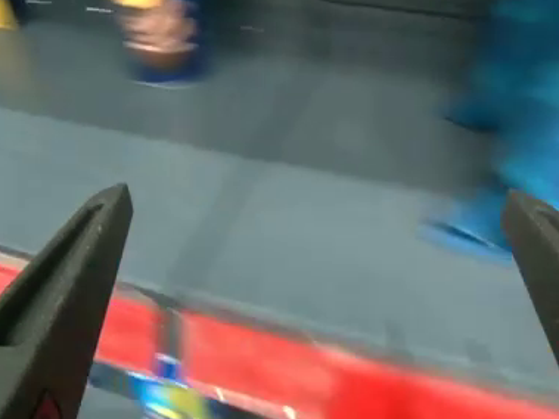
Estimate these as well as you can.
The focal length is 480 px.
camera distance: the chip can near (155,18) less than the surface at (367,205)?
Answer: no
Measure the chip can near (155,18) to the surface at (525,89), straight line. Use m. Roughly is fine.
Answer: 0.28
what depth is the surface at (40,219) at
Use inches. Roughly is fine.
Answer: 12
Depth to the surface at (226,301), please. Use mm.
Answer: 265
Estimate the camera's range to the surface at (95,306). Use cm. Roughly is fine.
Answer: 10
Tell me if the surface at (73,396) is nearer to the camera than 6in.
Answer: yes
